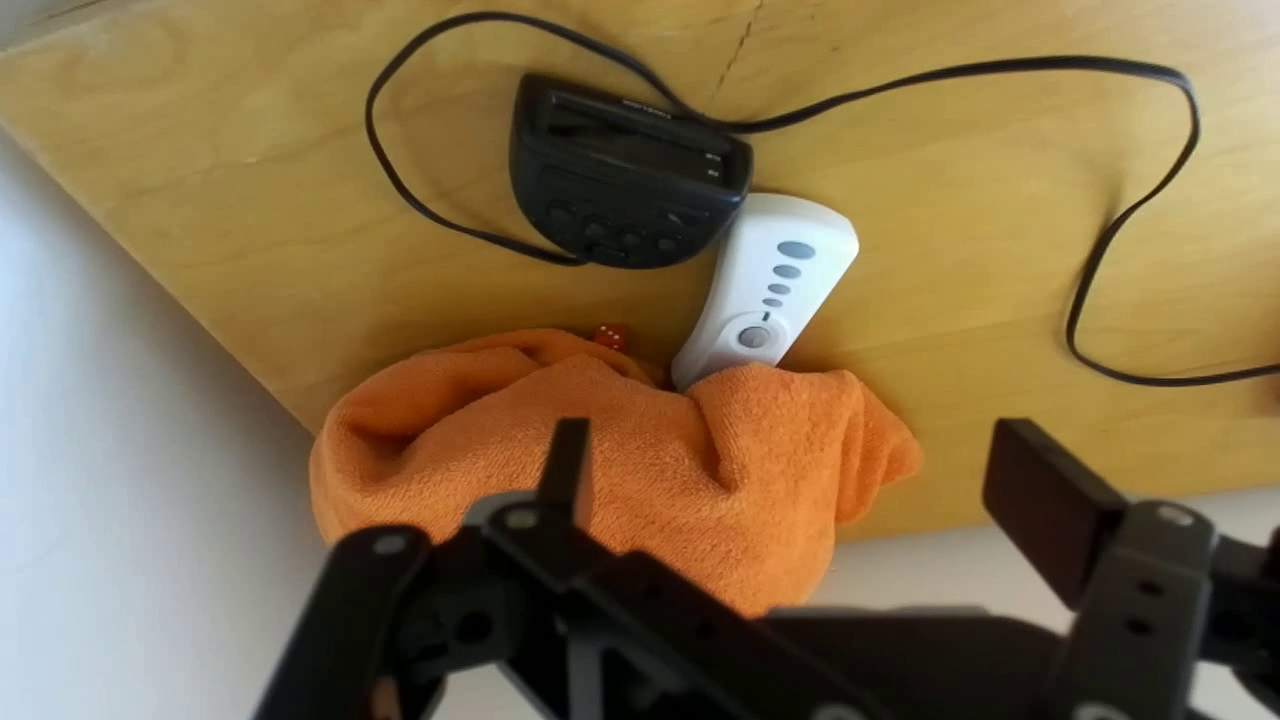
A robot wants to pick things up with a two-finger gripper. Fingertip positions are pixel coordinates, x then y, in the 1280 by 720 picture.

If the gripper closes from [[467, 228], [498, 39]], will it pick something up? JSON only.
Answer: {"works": false, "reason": "slips"}

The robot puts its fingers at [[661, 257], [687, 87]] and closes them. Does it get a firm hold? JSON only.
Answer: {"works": true}

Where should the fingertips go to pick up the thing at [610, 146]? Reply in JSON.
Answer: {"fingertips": [[536, 237], [560, 46]]}

